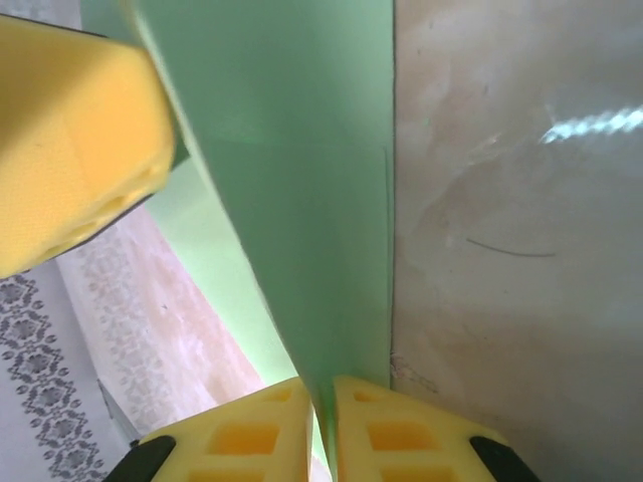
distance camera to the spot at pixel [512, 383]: 6.7 centimetres
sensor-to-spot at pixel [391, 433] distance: 7.1 centimetres
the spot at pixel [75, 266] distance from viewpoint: 44.8 centimetres
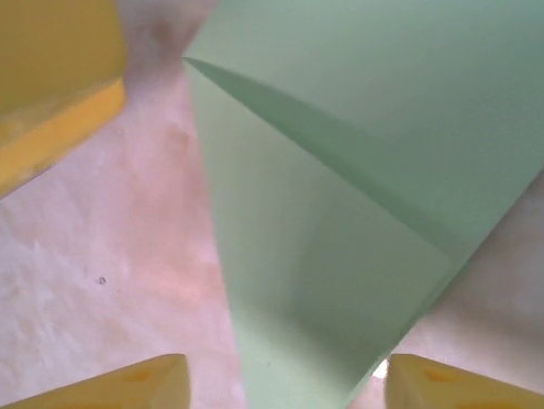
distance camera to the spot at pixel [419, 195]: 11.1 centimetres
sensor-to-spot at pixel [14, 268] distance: 21.3 centimetres
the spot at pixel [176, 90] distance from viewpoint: 15.2 centimetres
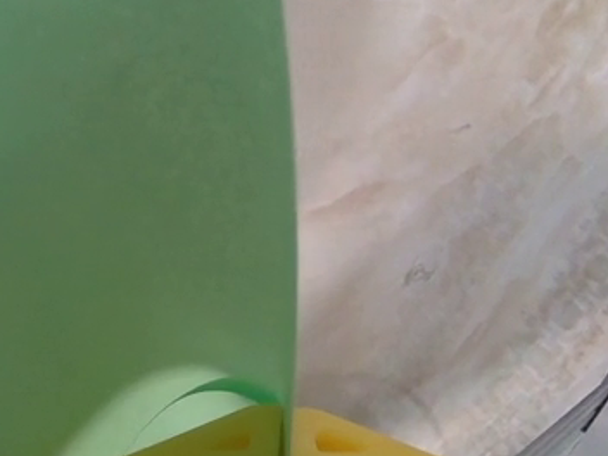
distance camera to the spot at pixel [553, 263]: 25.8 centimetres
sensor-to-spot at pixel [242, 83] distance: 8.9 centimetres
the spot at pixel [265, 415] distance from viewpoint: 8.7 centimetres
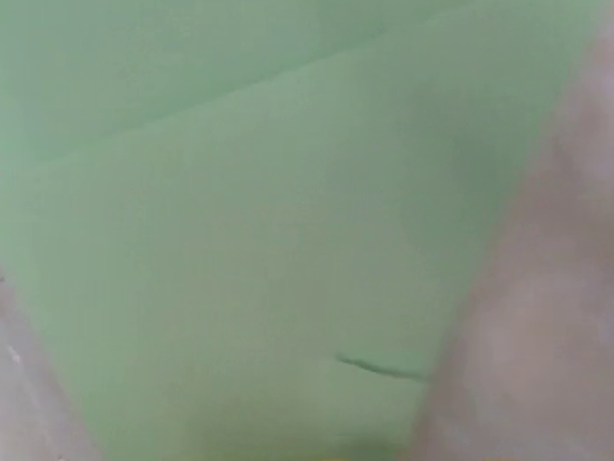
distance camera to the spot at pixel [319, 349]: 13.0 centimetres
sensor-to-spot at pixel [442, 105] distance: 13.9 centimetres
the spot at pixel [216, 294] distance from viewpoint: 13.0 centimetres
